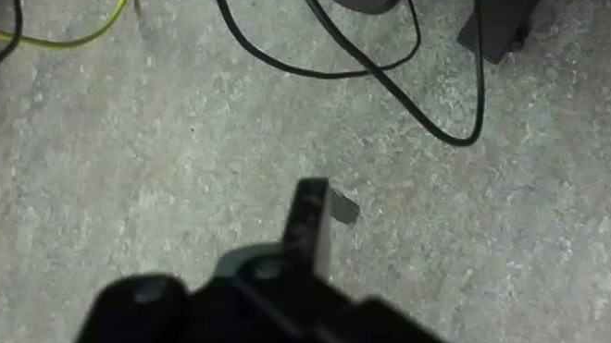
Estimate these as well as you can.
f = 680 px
<question>If you measured straight from the point at (121, 234) to the point at (8, 18) with a ruler, what would you get, in feet? Number only.</question>
<answer>1.7</answer>
<question>Find the distance between the point at (55, 262) and the point at (181, 67). Give it in feet. Number only.</question>
<answer>1.7</answer>
<question>Quick check: how far is the point at (179, 18) from the point at (116, 197), in feet? Number only.</question>
<answer>1.2</answer>
<question>What is the distance between the camera and the point at (116, 197), in feet? Number only.</question>
<answer>4.6</answer>
<question>Is the point at (179, 18) or is the point at (8, 18) the farther one from the camera?</question>
<answer>point at (8, 18)</answer>
